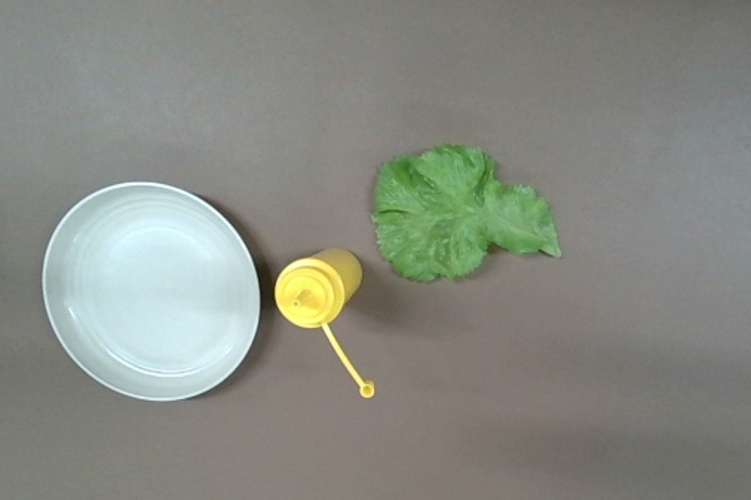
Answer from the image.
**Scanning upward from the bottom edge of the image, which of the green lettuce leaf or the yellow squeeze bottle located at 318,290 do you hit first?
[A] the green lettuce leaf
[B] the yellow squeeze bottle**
[B] the yellow squeeze bottle

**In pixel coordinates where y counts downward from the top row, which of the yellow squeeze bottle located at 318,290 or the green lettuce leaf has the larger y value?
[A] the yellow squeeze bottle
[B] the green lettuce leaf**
[A] the yellow squeeze bottle

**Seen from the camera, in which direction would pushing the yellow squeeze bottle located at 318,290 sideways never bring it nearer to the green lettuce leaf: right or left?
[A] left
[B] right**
[A] left

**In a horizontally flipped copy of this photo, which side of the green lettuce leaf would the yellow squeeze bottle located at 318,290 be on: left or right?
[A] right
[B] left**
[A] right

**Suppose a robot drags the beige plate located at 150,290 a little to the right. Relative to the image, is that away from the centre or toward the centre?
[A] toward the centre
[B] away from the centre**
[A] toward the centre

